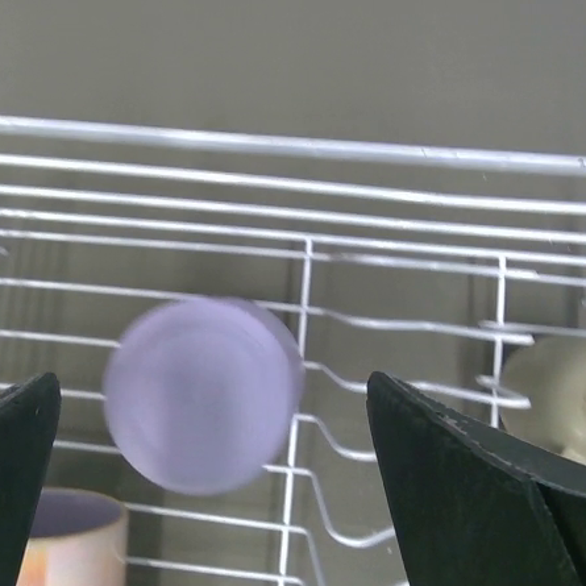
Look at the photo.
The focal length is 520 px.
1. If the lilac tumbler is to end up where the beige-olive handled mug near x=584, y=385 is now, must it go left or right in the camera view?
Right.
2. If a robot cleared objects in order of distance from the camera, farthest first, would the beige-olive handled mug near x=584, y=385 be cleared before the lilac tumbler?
Yes.
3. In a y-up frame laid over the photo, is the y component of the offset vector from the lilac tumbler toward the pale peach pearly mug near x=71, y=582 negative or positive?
Negative.
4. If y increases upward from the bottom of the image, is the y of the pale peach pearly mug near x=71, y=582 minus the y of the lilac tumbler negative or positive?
Negative.
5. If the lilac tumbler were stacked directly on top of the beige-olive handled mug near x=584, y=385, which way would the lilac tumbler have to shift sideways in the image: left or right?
Right.
